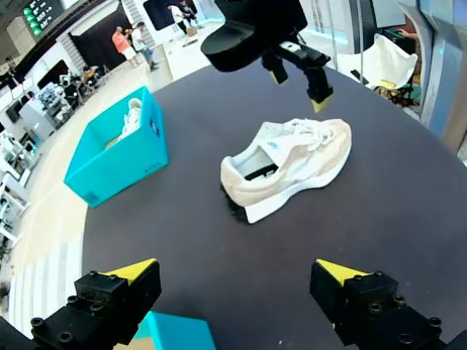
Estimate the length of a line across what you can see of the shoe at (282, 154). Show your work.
True span ≈ 14.0 cm
Opposite edges: (266, 122), (302, 191)
Span in pixels = sqrt((302 - 266)^2 + (191 - 122)^2) = 78 px
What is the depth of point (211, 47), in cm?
18.4
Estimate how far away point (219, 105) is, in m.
0.680
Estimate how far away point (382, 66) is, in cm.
115.7
